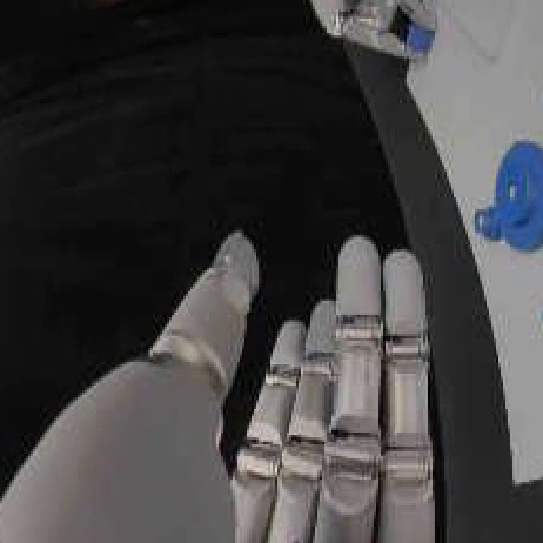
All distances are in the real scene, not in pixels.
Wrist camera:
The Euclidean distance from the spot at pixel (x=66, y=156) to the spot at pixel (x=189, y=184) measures 49.9cm.
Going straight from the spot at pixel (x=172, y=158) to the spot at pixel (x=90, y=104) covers 50.3cm.
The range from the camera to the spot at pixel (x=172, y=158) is 90.8cm.
